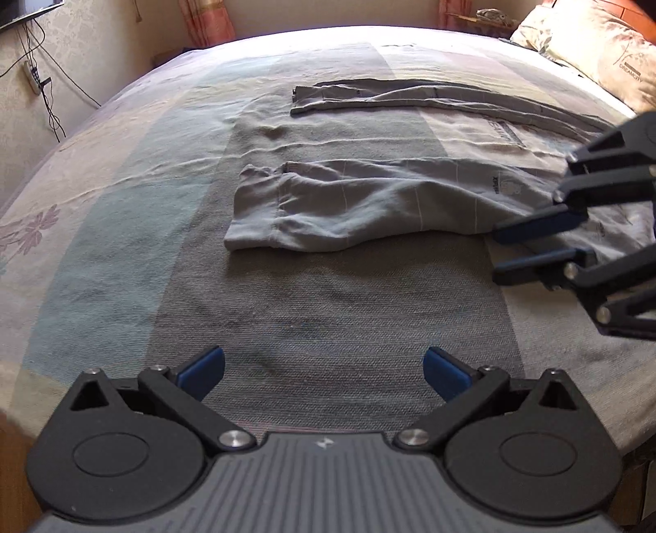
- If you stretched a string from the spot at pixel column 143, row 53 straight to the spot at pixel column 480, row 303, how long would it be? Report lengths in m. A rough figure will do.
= 2.59
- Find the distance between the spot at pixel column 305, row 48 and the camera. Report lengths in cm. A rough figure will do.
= 68
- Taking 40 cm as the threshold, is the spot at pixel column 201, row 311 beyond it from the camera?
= No.
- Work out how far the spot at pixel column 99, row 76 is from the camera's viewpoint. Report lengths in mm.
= 1145
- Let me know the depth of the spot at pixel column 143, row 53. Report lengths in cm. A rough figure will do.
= 152
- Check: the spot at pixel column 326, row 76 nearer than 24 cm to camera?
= No.
